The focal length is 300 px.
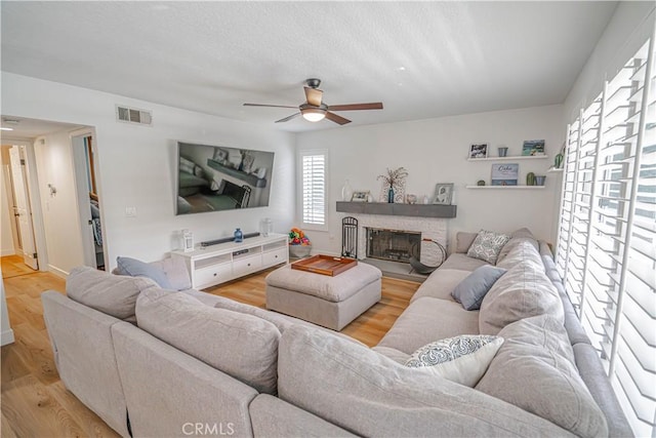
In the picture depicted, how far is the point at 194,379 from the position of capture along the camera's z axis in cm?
115

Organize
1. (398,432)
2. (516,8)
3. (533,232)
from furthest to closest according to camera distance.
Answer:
(533,232), (516,8), (398,432)

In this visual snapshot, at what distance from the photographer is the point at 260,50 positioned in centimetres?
226

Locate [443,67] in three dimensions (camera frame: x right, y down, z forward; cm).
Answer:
(100, -131, 261)

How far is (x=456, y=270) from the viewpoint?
11.1ft

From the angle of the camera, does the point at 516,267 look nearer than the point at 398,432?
No

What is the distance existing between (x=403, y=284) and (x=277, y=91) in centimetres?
298

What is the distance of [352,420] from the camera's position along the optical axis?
2.97 ft

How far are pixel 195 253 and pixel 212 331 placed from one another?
2.96 m

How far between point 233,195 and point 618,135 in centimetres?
434

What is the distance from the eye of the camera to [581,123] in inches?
86.4

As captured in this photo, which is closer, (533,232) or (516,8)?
(516,8)

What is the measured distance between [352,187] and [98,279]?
4228 mm

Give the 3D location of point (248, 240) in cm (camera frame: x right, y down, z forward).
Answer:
(-127, 34, 483)

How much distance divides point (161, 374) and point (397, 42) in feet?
7.98

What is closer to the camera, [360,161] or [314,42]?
[314,42]

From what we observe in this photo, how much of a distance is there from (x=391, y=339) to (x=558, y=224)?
7.88 feet

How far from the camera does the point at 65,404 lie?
2012 mm

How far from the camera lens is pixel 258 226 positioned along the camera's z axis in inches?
216

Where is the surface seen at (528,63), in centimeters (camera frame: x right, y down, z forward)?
(168, -131, 253)

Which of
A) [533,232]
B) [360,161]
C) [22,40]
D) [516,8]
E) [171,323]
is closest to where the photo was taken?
[171,323]

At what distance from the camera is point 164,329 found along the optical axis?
1412mm

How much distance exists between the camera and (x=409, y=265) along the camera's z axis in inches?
200
